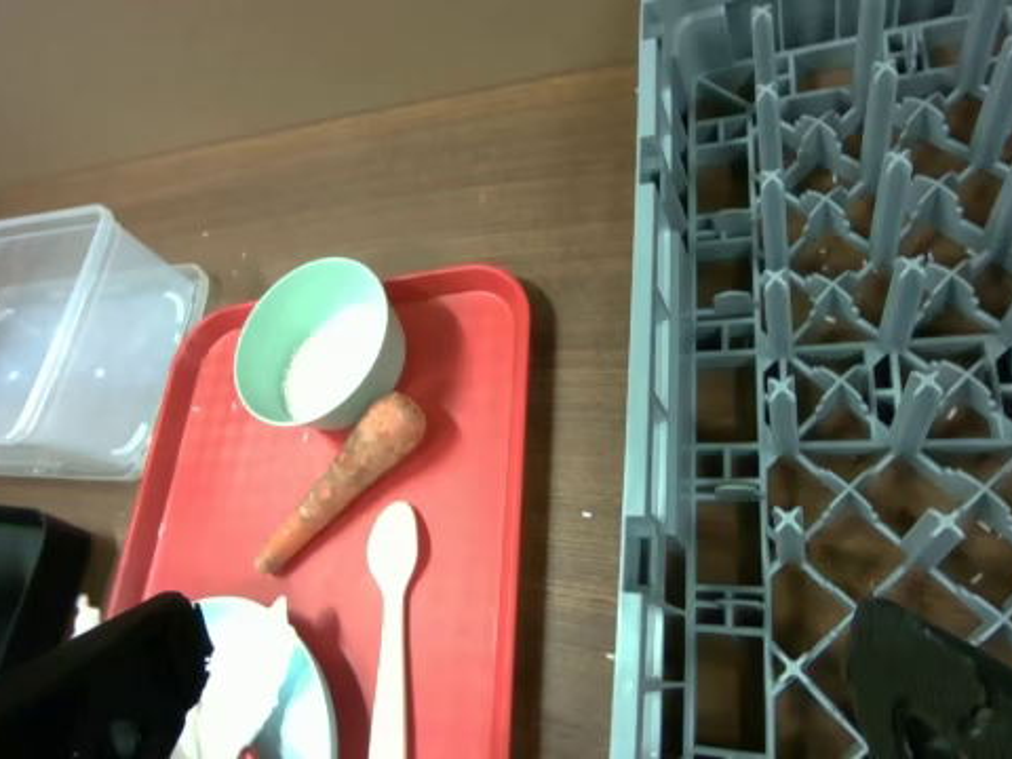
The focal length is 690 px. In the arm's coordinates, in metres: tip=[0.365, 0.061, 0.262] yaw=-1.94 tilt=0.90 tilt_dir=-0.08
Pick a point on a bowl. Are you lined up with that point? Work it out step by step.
Bowl: at (321, 355)
Going straight down, the gripper lands at: (712, 669)
Offset right in the picture ≈ -0.247 m
Offset up in the picture ≈ 0.204 m
Picture right, in the arm's axes = (cos(yaw), sin(yaw)) = (cos(-1.94), sin(-1.94)) = (-0.361, -0.933)
Picture up, in the arm's axes = (-sin(yaw), cos(yaw)) = (0.933, -0.361)
Move = offset right · picture right + offset up · picture up = -0.247 · (-0.361, -0.933) + 0.204 · (0.933, -0.361) = (0.279, 0.157) m
New position = tip + move = (0.365, 0.061) + (0.279, 0.157) = (0.644, 0.218) m
Distance to move = √(0.279² + 0.157²) = 0.320 m
Lined up (within 0.02 m)? 0.320 ≥ 0.02, so no
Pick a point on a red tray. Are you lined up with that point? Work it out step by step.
Red tray: at (237, 466)
Going straight down, the gripper lands at: (712, 669)
Offset right in the picture ≈ -0.315 m
Offset up in the picture ≈ 0.132 m
Picture right, in the arm's axes = (cos(yaw), sin(yaw)) = (cos(-1.94), sin(-1.94)) = (-0.361, -0.933)
Picture up, in the arm's axes = (-sin(yaw), cos(yaw)) = (0.933, -0.361)
Move = offset right · picture right + offset up · picture up = -0.315 · (-0.361, -0.933) + 0.132 · (0.933, -0.361) = (0.237, 0.246) m
New position = tip + move = (0.365, 0.061) + (0.237, 0.246) = (0.602, 0.307) m
Distance to move = √(0.237² + 0.246²) = 0.342 m
Lined up (within 0.02 m)? 0.342 ≥ 0.02, so no
